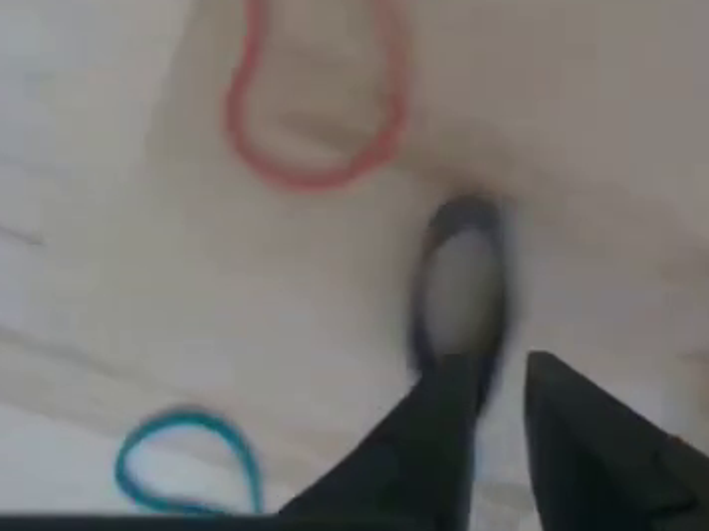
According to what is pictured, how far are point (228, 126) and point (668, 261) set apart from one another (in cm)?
11.7

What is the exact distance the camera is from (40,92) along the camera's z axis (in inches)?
5.73

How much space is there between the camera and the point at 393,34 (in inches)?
5.48

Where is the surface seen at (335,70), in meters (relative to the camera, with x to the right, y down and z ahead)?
(-0.004, -0.043, 0.143)

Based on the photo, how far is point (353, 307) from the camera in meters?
0.171

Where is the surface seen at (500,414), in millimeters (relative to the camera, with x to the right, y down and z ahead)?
(44, 44, 190)

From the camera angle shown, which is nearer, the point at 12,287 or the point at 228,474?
the point at 12,287

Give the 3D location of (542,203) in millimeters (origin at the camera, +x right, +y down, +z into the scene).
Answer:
(47, -16, 158)

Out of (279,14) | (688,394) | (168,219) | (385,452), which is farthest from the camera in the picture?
(688,394)

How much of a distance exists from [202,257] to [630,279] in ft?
0.366

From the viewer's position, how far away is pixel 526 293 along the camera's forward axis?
17.0 centimetres

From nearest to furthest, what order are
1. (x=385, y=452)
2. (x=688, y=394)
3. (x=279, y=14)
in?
1. (x=385, y=452)
2. (x=279, y=14)
3. (x=688, y=394)

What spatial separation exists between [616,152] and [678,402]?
8.7cm

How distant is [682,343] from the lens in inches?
7.03

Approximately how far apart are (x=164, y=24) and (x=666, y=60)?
110 millimetres

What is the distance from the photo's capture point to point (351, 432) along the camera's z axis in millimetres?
192

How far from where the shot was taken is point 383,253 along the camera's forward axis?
164 mm

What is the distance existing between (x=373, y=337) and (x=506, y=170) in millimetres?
57

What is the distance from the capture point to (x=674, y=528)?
55 millimetres

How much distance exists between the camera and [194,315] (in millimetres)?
172

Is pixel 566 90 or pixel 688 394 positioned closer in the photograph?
pixel 566 90

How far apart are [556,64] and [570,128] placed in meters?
0.016

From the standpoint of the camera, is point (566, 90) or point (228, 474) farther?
point (228, 474)
